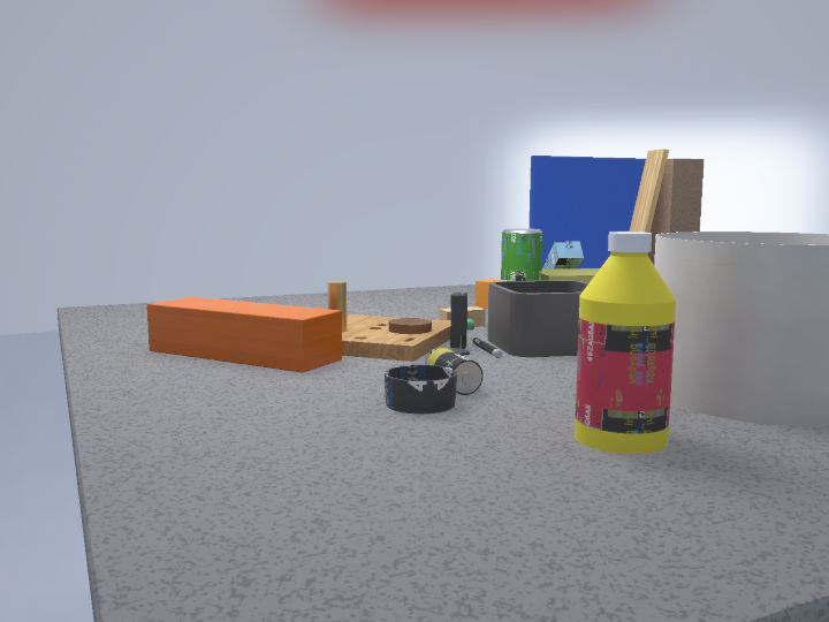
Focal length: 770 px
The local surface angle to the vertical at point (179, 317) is 0 degrees.
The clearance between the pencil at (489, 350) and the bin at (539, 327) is 0.014 m.
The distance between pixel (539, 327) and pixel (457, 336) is 0.101 m.
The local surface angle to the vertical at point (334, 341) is 0 degrees.
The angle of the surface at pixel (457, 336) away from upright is 0 degrees.
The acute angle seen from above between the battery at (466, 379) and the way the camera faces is 22 degrees.
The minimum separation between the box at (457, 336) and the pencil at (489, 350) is 0.008 m.
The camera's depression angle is 9 degrees.
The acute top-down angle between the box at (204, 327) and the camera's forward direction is 61 degrees.
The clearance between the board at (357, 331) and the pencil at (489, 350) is 0.026 m.
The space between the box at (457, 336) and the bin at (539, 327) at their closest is 0.034 m.
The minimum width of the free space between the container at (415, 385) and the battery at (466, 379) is 0.005 m.
